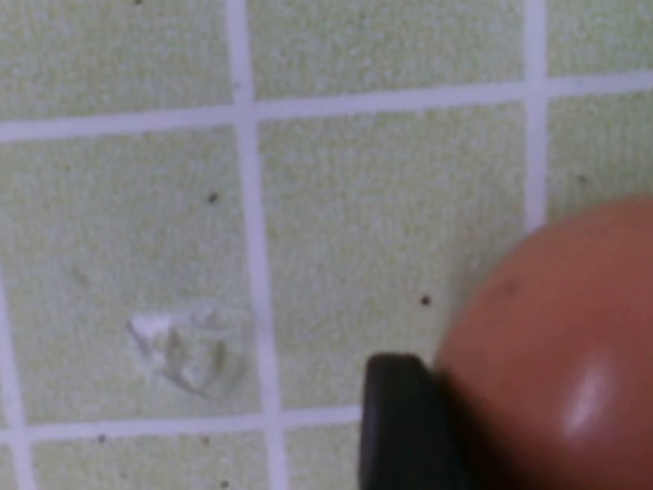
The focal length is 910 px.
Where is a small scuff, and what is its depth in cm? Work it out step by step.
Pixel: (188, 345)
Opposite edges: (138, 350), (247, 350)
Size in the image = 247 − 138 = 109 px
True size ≈ 1.7 cm
Distance = focal length × true size ÷ size in the image = 910 × 1.7 ÷ 109 = 14.2 cm
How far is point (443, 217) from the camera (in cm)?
13.5
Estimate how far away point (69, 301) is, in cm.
14.1
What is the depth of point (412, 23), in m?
0.128
